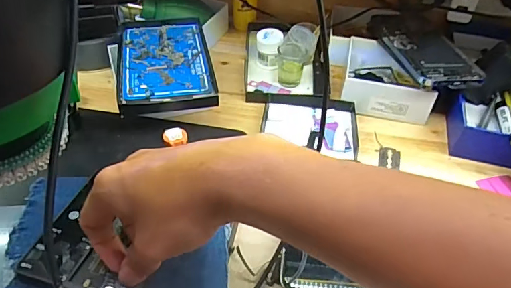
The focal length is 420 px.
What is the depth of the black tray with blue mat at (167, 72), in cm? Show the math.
Endpoints: (115, 74), (215, 74)
Physical size: about 11.2 cm
Size in pixels = 215 - 115 = 100 px
Distance from the camera = focal length * physical size / size in pixels = 420 * 11.2 / 100 = 47.0 cm
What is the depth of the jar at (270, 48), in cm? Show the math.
Endpoints: (273, 28), (263, 68)
Physical size: about 5.4 cm
Size in pixels = sqrt((273 - 263)^2 + (68 - 28)^2) = 41 px
Distance from the camera = focal length * physical size / size in pixels = 420 * 5.4 / 41 = 55.3 cm
